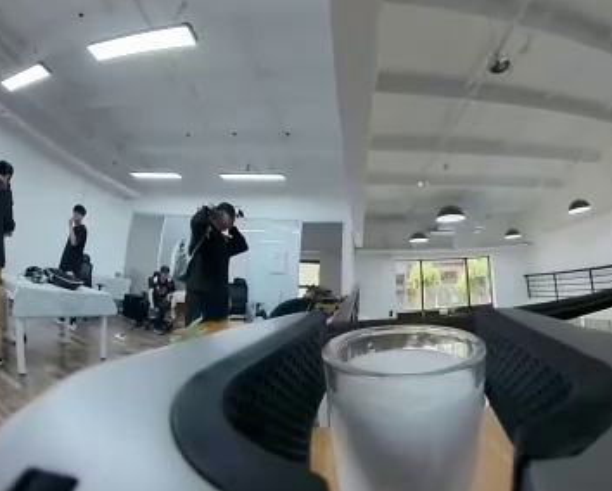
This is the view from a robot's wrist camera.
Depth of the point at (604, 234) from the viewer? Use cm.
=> 367.3
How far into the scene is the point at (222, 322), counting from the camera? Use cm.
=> 232.2
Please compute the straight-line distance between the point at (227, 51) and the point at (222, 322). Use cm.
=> 308.0
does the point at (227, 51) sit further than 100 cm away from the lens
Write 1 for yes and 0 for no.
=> 1
